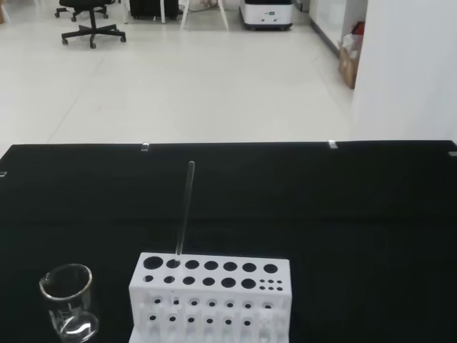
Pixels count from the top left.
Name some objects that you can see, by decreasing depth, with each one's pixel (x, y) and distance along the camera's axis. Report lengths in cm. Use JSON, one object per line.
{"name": "black office chair", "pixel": [103, 10], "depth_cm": 482.7}
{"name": "cardboard box", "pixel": [348, 64], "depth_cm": 348.7}
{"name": "glass beaker", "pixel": [66, 289], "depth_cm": 63.7}
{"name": "glass stirring rod", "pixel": [188, 186], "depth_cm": 60.6}

